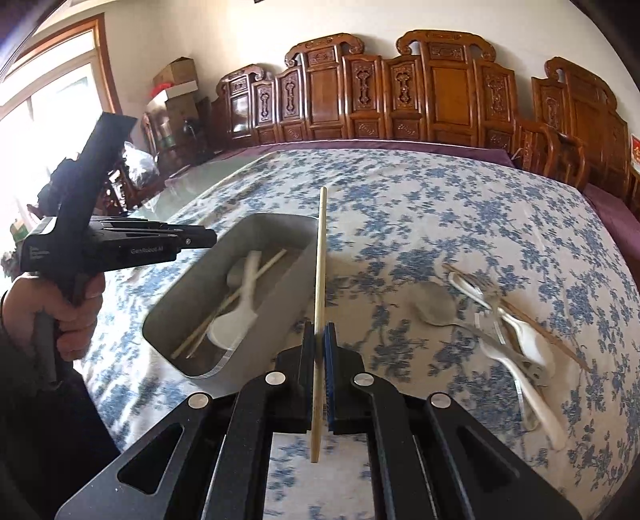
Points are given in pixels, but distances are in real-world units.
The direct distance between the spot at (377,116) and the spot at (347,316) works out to 124 cm.
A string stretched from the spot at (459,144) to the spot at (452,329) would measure 115 cm.
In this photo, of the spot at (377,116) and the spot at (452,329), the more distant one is the spot at (377,116).
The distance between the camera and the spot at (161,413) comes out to 17 cm.
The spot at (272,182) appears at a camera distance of 54 cm.
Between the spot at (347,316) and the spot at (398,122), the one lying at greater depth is the spot at (398,122).
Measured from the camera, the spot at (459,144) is 95 cm away.
